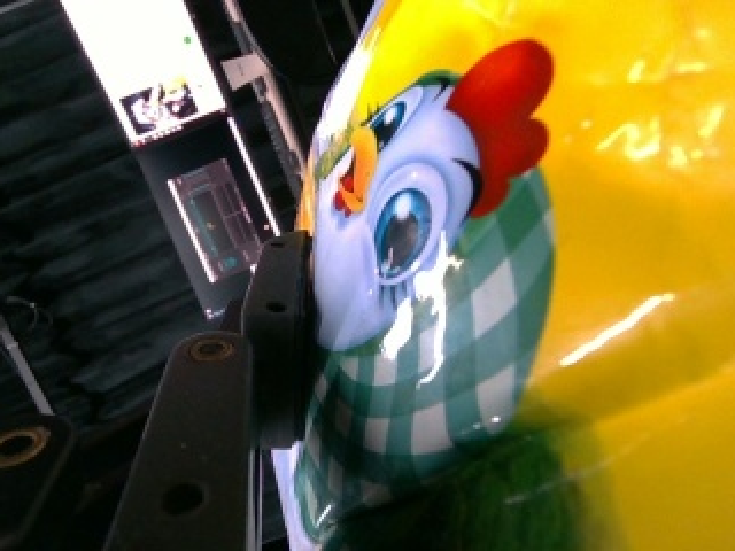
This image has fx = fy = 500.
<question>Taking 0.034 m as the threshold, is the bag near (598, 285) beyond it from the camera? True or false?</question>
<answer>true</answer>
<question>Can you tell if point (191, 65) is more than 2 m away from the camera? True or false?</question>
<answer>false</answer>
<question>Quick one: depth of point (19, 331)? I need it in m.</question>
<answer>roughly 2.50 m</answer>
<question>Find the depth of point (290, 97). I need it in m.</question>
<answer>roughly 1.24 m</answer>
<question>If you measured straight from the bag near (598, 285) to point (191, 65) with a ruler, what would you get? I need it in m.</question>
<answer>roughly 1.93 m</answer>
<question>Estimate depth: point (14, 148). I need it in m.</question>
<answer>roughly 2.37 m</answer>
<question>Of point (315, 407) and point (125, 175), which sits deeper in the scene?</question>
<answer>point (125, 175)</answer>
<question>Would you say point (42, 67) lies more than 3.1 m from where the camera is? True or false?</question>
<answer>false</answer>
